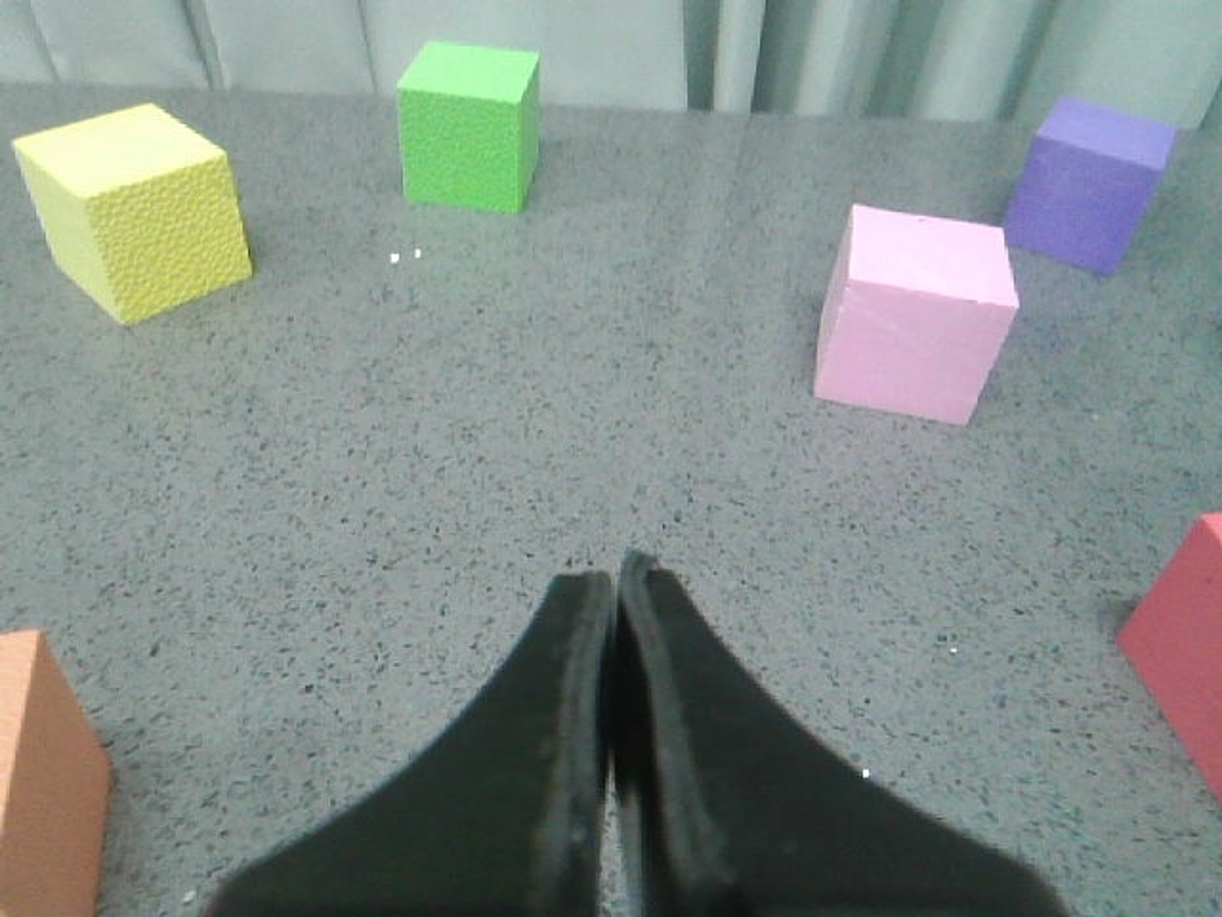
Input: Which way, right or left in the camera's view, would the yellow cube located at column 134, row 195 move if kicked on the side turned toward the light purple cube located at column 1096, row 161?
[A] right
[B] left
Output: B
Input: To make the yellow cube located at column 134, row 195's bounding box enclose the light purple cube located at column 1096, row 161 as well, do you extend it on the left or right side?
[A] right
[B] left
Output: A
